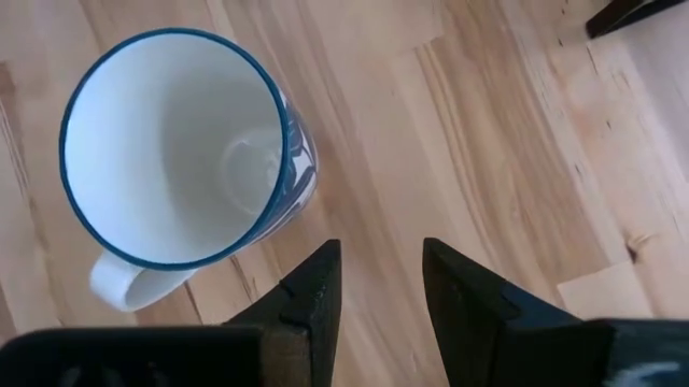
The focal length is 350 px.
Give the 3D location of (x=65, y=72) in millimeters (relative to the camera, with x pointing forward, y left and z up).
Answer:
(244, 202, 86)

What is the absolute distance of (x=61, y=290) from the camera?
9.51 inches

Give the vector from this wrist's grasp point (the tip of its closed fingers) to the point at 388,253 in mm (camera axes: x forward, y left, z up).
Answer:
(110, -13, -18)

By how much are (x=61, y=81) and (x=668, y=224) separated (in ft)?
1.329

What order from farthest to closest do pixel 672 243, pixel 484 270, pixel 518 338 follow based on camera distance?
1. pixel 672 243
2. pixel 484 270
3. pixel 518 338

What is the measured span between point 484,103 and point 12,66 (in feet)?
1.081

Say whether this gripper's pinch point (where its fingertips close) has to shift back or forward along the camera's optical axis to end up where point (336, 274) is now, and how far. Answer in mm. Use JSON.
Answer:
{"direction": "back", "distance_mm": 23}

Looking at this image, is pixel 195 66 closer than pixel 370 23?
Yes

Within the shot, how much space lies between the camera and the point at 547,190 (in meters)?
0.210

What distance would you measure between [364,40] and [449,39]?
53mm

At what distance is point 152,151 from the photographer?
6.25 inches

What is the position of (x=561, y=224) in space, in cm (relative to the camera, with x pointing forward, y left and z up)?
(20.9, -12.7, -1.8)

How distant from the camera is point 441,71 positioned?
0.217 m

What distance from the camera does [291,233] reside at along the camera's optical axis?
0.225m

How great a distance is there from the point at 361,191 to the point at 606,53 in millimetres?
170

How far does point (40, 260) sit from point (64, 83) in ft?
0.415

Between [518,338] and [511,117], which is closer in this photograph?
[518,338]

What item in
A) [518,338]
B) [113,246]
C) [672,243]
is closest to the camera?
[518,338]

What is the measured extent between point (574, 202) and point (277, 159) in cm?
18.5

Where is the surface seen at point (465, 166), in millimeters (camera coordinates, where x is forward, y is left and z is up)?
(215, -71, 17)

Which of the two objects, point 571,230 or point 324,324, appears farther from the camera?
point 571,230

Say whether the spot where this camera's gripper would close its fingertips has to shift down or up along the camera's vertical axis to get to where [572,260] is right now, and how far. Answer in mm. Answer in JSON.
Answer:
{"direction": "down", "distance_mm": 21}

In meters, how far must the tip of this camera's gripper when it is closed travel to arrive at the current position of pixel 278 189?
0.041

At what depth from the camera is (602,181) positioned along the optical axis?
207 mm

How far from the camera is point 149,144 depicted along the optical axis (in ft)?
0.511

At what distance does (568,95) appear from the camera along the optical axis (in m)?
0.209

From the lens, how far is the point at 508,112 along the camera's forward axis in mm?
213
